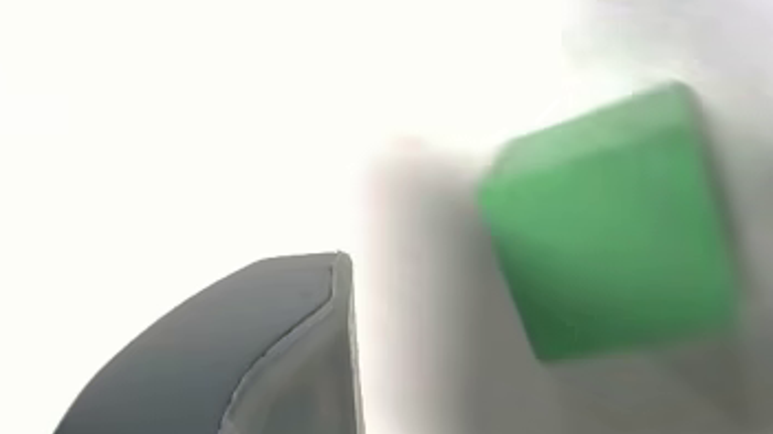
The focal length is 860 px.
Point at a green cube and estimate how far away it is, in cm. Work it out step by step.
Position in the image: (606, 230)
Endpoints: (499, 261), (716, 201)
Apparent span = √((716 − 499)² + (261 − 201)²) = 225 px
Actual span ≈ 4.0 cm
Depth = focal length × actual span / apparent span = 860 × 4.0 / 225 = 15.3 cm
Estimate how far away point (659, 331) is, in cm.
16.4
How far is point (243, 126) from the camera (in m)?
0.220
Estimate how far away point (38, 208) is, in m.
0.255
